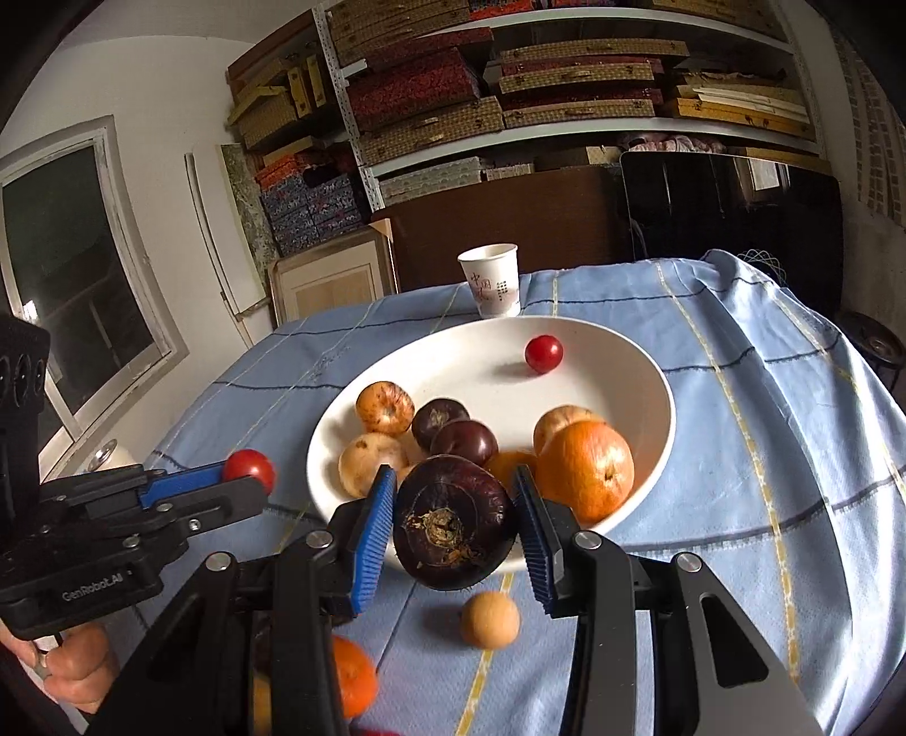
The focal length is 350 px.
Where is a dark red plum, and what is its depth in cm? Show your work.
Pixel: (435, 412)
Endpoints: (415, 438), (457, 401)
Apparent size = sqrt((457 - 415)^2 + (438 - 401)^2) = 56 px
True size: about 3.9 cm
Distance = focal length * true size / apparent size = 350 * 3.9 / 56 = 24.4 cm
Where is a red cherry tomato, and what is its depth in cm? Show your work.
Pixel: (542, 351)
Endpoints: (528, 365), (559, 340)
Apparent size = sqrt((559 - 528)^2 + (365 - 340)^2) = 40 px
True size: about 3.3 cm
Distance = focal length * true size / apparent size = 350 * 3.3 / 40 = 28.9 cm
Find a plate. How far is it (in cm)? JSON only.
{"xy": [473, 364], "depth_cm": 32.8}
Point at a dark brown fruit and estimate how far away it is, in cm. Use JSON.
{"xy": [454, 514], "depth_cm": 10.2}
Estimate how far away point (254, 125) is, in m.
1.08
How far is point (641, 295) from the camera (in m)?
0.39
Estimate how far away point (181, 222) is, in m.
0.98
